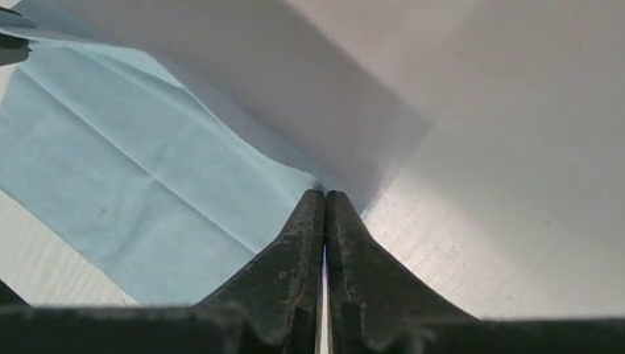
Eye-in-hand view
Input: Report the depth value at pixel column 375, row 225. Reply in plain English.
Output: Roughly 18.5 centimetres.
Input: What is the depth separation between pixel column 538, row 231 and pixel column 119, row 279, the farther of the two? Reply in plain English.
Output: Estimated 5.5 centimetres.
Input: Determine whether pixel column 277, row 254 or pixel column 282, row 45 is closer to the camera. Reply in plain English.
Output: Looks like pixel column 277, row 254.
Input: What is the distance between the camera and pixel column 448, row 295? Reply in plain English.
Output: 18.4 centimetres, roughly.
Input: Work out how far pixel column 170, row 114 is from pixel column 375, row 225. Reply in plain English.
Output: About 7.9 centimetres apart.
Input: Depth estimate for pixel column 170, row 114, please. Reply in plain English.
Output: 19.6 centimetres from the camera.
